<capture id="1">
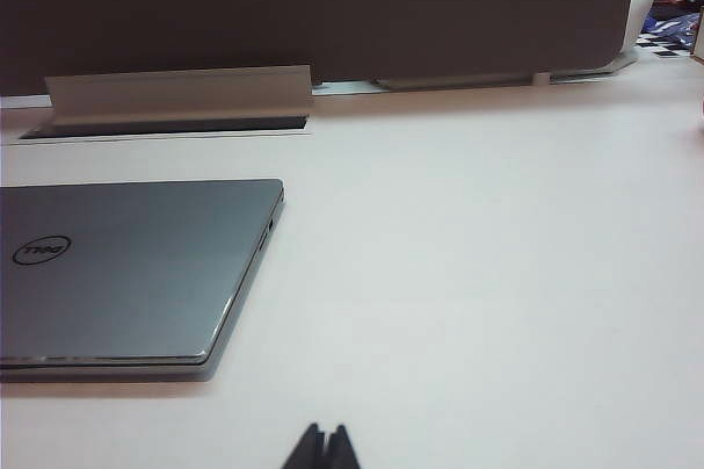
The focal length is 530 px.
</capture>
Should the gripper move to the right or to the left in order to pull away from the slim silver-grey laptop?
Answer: right
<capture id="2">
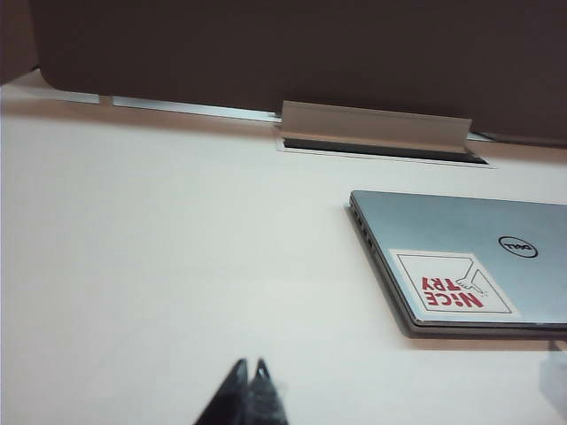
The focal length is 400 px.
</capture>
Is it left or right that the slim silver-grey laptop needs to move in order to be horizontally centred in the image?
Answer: left
